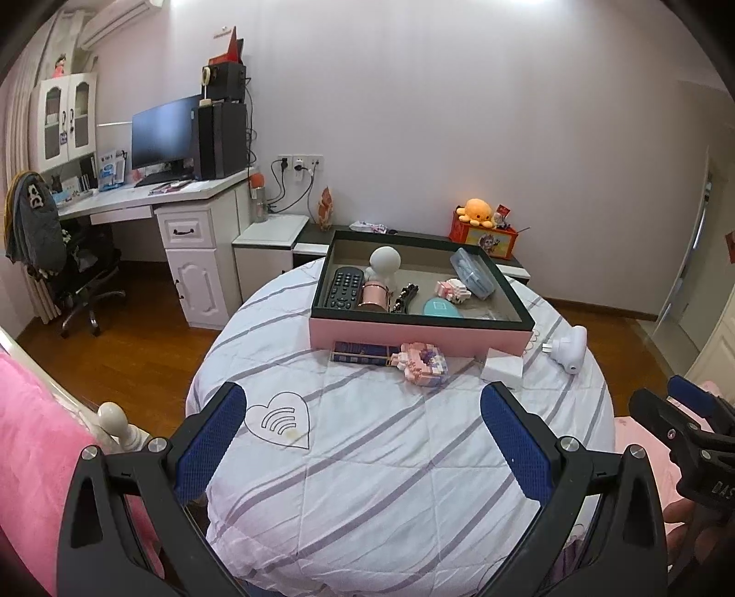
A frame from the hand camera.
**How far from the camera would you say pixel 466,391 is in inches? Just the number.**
11.6

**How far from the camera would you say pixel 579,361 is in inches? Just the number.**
11.7

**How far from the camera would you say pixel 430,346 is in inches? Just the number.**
12.8

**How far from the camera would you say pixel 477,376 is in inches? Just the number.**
12.4

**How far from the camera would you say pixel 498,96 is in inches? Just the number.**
42.3

